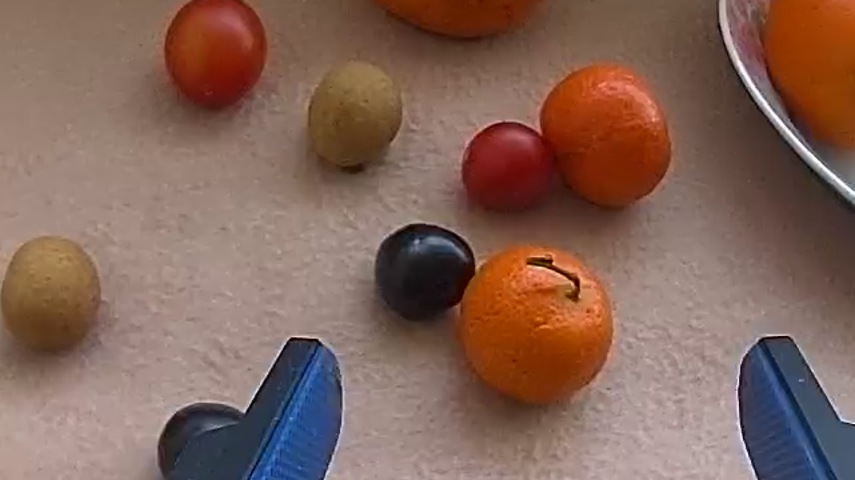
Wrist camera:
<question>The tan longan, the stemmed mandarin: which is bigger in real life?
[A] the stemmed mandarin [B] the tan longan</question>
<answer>[A] the stemmed mandarin</answer>
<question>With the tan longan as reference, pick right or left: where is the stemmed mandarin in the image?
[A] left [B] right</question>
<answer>[B] right</answer>
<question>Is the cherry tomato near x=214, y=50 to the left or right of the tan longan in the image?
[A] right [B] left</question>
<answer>[A] right</answer>
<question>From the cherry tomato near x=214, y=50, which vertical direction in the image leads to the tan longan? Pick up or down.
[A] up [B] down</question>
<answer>[B] down</answer>
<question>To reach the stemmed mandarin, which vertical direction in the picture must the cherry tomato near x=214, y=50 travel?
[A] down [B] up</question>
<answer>[A] down</answer>
